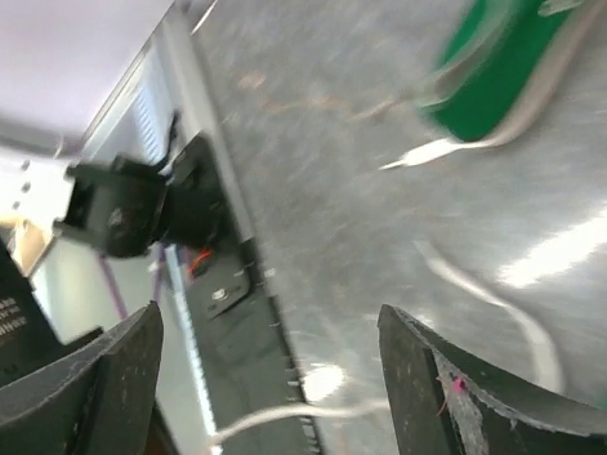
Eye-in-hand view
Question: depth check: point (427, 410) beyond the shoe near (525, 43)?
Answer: no

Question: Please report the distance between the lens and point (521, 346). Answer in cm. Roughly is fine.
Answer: 31 cm

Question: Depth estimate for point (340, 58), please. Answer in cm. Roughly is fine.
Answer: 44 cm

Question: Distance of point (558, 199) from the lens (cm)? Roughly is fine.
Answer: 31 cm

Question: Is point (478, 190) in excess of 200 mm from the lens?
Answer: yes

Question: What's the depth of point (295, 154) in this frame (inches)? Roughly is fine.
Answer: 18 in

